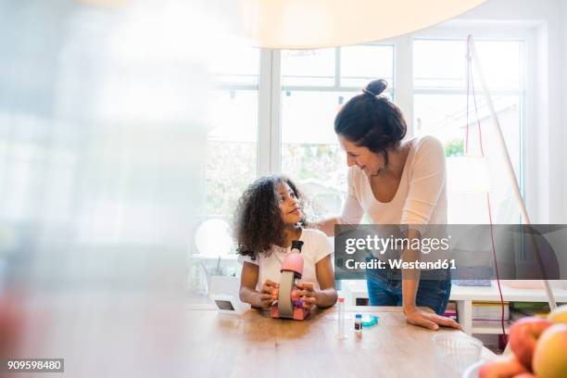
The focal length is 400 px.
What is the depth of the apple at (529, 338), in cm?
32.0
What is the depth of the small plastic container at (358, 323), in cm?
98.0
